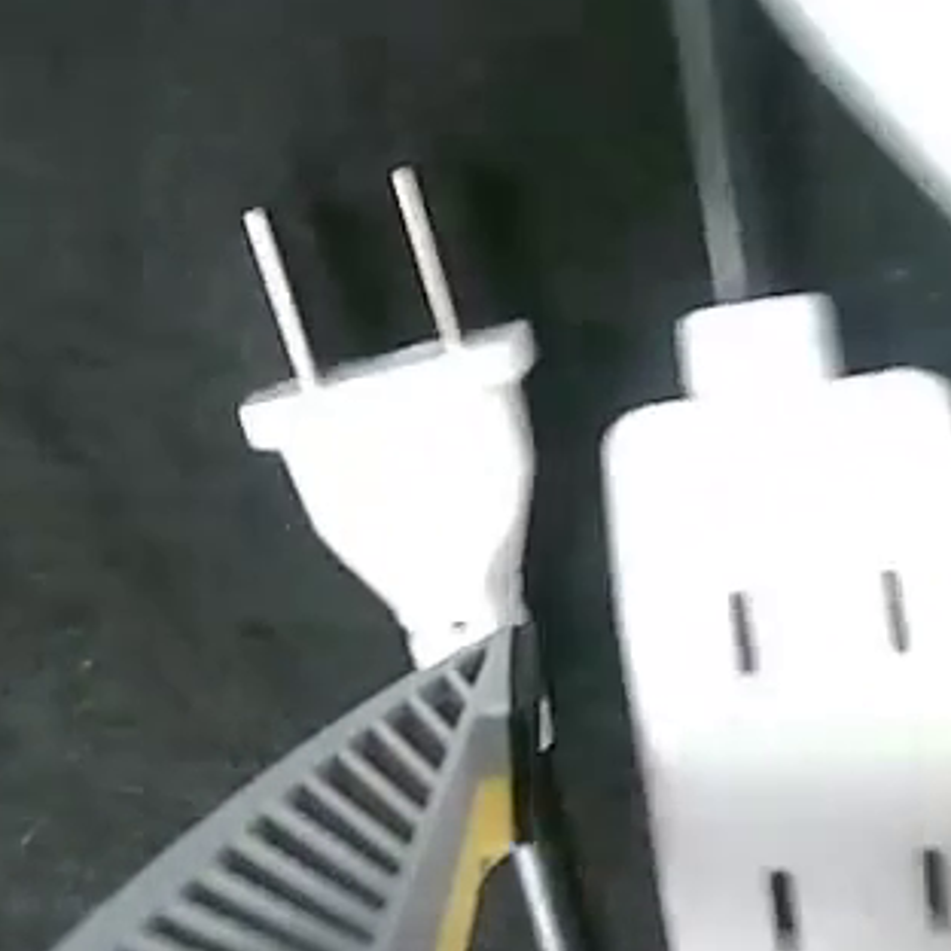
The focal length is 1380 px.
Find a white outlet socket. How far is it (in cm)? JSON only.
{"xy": [815, 751], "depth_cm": 10.8}
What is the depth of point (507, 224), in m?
0.128
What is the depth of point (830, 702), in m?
0.107
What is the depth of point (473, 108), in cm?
12.6
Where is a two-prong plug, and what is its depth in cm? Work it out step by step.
Pixel: (406, 461)
Edges: (290, 483), (499, 326)
Span in pixels = √((499 − 290)² + (483 − 326)²) = 261 px
Real span ≈ 2.3 cm
Depth = focal length × real span / span in pixels = 1380 × 2.3 / 261 = 12.2 cm
